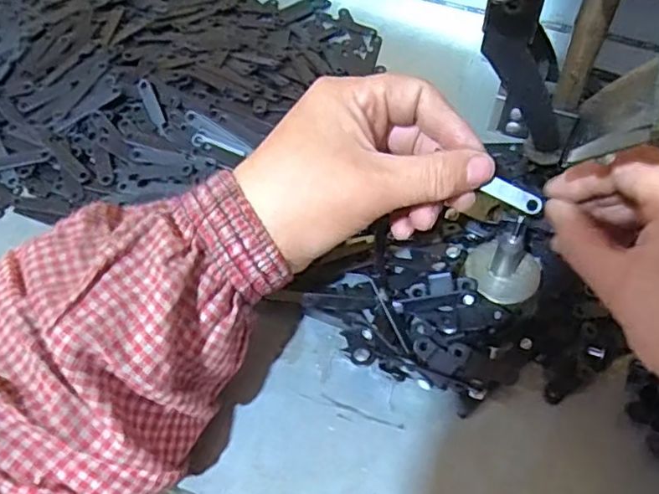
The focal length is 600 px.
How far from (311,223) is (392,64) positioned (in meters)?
0.237

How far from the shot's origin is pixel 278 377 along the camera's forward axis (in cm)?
30.5

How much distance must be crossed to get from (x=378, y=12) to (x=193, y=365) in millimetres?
339

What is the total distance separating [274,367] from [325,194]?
0.345 ft

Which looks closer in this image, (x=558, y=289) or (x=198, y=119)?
(x=558, y=289)

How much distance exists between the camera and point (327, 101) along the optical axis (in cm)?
26.1

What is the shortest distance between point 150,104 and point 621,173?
0.943 ft

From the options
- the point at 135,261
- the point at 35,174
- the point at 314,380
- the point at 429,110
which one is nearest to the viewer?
the point at 135,261

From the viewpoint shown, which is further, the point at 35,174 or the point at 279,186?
the point at 35,174

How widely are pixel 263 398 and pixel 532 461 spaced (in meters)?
0.132

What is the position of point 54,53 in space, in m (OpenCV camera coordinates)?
(-0.185, -0.131, 0.421)

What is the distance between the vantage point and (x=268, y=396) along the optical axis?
300 millimetres

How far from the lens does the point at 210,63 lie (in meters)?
0.418

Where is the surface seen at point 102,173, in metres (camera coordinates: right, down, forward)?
(-0.137, -0.044, 0.377)

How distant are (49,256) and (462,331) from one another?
0.615 feet

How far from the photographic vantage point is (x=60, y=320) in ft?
0.725

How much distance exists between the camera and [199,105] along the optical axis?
39.5 centimetres

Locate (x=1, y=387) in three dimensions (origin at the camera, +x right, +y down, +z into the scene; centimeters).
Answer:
(-11.6, 5.0, 22.3)

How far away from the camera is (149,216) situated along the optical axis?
249mm

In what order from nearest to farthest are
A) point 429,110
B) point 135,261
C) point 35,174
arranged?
point 135,261
point 429,110
point 35,174

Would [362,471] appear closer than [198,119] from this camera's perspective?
Yes

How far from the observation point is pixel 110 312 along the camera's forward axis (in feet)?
0.737

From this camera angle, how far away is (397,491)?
0.893 ft
